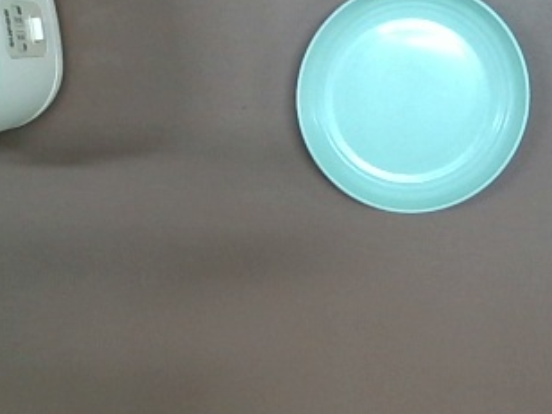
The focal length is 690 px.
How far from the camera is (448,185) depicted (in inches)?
23.54

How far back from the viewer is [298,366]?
67.3cm

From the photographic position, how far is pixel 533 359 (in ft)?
2.11

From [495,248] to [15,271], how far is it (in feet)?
1.49

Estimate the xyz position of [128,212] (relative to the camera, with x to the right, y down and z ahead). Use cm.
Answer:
(-13.5, 0.4, 65.7)

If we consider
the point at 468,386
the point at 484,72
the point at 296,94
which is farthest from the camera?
the point at 468,386

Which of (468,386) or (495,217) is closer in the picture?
(495,217)

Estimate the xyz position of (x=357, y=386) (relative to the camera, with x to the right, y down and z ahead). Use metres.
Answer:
(0.080, 0.173, 0.671)

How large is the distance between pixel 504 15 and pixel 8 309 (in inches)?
21.16

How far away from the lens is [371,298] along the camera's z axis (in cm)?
64.8

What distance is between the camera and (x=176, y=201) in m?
0.65

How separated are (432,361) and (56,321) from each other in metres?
0.36

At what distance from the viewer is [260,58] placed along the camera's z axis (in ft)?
2.00

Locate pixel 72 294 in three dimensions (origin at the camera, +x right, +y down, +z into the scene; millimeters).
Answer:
(-192, 83, 683)

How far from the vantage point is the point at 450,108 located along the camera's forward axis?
1.927 ft

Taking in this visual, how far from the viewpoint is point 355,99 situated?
597mm

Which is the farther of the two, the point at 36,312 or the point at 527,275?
the point at 36,312

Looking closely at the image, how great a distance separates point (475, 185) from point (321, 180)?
0.14 meters

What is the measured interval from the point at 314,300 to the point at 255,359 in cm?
8.4

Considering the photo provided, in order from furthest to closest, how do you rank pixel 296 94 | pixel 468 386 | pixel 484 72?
pixel 468 386
pixel 296 94
pixel 484 72

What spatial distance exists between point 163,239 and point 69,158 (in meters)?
0.11

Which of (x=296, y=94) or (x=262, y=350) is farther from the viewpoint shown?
(x=262, y=350)

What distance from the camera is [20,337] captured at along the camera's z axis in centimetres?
70.1
